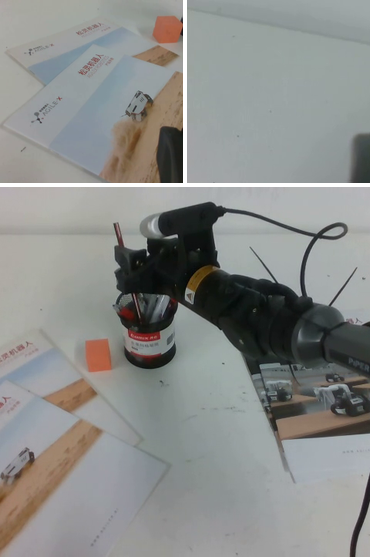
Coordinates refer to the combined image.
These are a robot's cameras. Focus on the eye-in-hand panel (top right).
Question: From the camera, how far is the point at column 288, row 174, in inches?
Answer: 16 in

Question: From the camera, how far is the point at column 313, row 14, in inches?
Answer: 22 in

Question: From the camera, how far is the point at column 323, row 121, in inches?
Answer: 18 in

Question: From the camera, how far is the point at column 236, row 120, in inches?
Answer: 19 in

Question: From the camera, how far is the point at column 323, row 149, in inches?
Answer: 17 in

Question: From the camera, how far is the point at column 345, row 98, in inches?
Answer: 19 in

